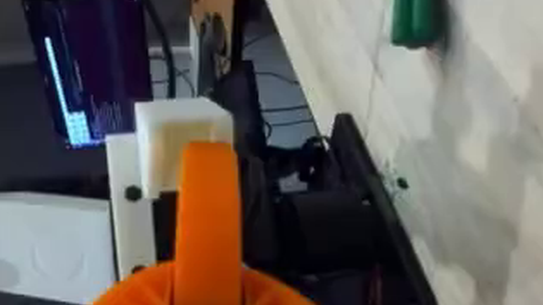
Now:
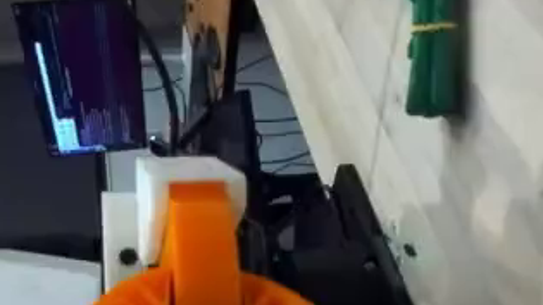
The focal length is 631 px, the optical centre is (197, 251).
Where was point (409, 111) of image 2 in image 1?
[394, 42]
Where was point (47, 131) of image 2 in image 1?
[58, 124]
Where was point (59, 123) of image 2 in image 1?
[70, 116]
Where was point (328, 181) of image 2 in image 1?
[326, 132]
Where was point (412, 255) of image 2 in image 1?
[405, 188]
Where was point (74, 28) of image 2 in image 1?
[83, 22]
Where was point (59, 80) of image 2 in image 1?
[69, 75]
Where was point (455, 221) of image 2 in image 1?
[442, 145]
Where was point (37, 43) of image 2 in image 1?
[47, 38]
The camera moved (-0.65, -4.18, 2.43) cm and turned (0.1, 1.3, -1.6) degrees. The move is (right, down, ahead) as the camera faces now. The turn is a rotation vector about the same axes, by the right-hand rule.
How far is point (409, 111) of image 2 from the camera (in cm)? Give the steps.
In image 1: (394, 42)
Lens distortion: small
Corrected for the turn = (394, 42) rotated by (-0.1, -1.3, 1.6) degrees = (384, 50)
Shift in y = 50 - 111 = -61 px
Pixels from centre = 50 - 251 = -201 px
Depth = (focal length * move down - pixels from centre * move ahead) / shift = (631 * (-4.18) - (-201) * 2.43) / (-61) = (-2637.58 - (-488.43)) / (-61) = -2149.15 / (-61) = 35.2 cm
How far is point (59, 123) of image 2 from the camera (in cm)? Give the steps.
In image 1: (70, 116)
Lens distortion: small
Corrected for the turn = (70, 116) rotated by (-0.1, -1.3, 1.6) degrees = (59, 113)
Shift in y = 113 - 123 = -10 px
Pixels from centre = 113 - 251 = -138 px
Depth = (focal length * move down - pixels from centre * move ahead) / shift = (631 * (-4.18) - (-138) * 2.43) / (-10) = (-2637.58 - (-335.34)) / (-10) = -2302.24 / (-10) = 230.2 cm
